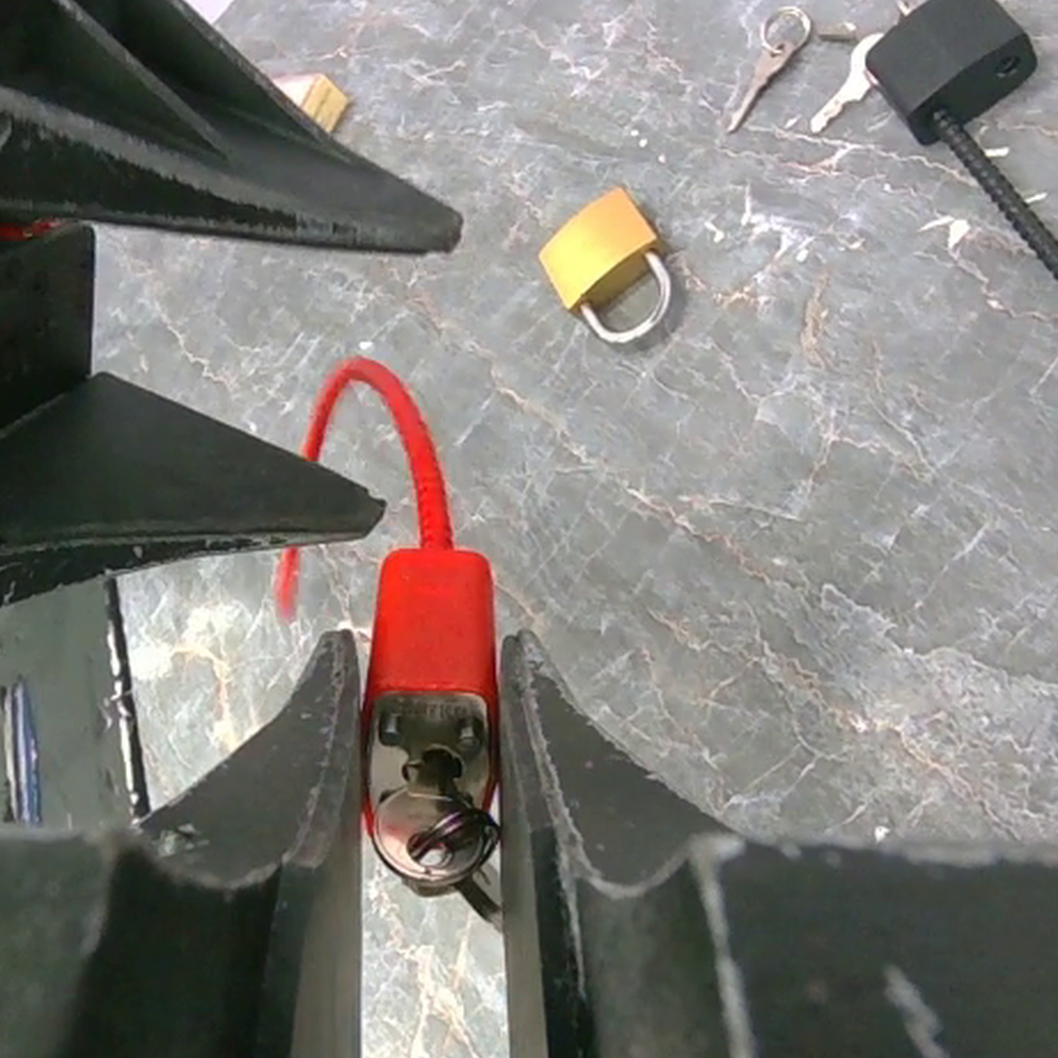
How far is it from the thin key at (857, 86) over to the plug at (951, 58), in centimeters? Leave out the unit.
Answer:
4.2
Would the small brass padlock at (600, 253) make it through a 6.2 cm-wide passage? Answer yes or no.
Answer:
Yes.
Tell me how far into the scene the thin key at (857, 86) sits, measured from the camera. I need it in centimeters. Leave out the unit.
Answer:
30.3
Which would the camera see as farther away: the small brass padlock at (600, 253) or the plug at (951, 58)?
Answer:
small brass padlock
